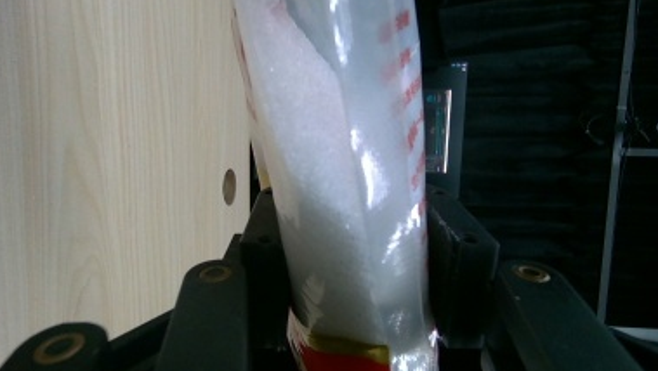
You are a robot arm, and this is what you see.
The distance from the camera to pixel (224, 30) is 46.7cm.
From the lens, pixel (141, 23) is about 29.9cm away.
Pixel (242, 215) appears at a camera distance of 55.6cm.
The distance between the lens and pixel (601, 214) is 179.4cm.
